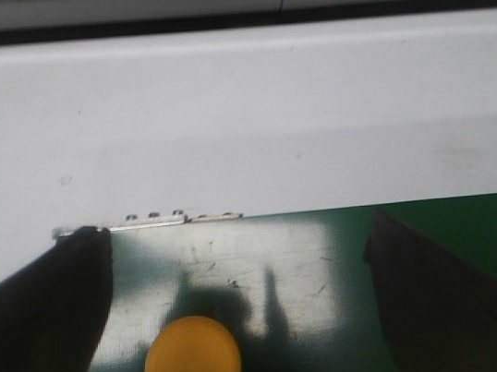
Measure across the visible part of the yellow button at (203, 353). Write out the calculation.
Physical size ≈ 4.0 cm
Endpoints: (149, 353), (238, 353)
Apparent size = 238 - 149 = 89 px
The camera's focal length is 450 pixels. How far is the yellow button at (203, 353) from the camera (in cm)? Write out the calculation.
Distance = focal length · physical size / apparent size = 450 · 4.0 / 89 = 20.2 cm
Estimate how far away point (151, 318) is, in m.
0.254
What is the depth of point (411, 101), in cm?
37.2
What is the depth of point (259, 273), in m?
0.263
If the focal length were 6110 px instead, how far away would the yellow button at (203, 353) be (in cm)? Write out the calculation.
Distance = focal length · physical size / apparent size = 6110 · 4.0 / 89 = 274.6 cm
